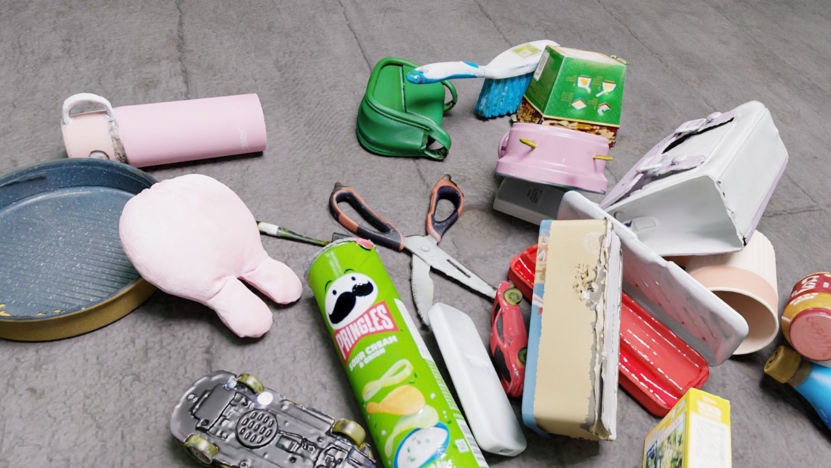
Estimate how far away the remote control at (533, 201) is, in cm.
67.5
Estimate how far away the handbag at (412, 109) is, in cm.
74.2
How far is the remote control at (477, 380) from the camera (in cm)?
49.6
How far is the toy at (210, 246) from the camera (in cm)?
52.1
